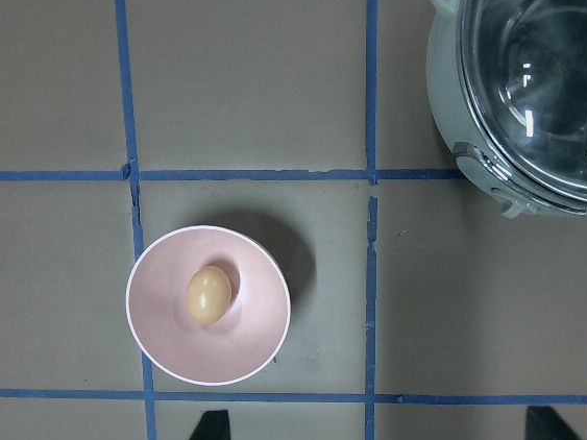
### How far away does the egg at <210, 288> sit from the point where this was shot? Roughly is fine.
Estimated at 46 cm.

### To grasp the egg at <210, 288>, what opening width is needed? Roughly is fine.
About 4 cm across.

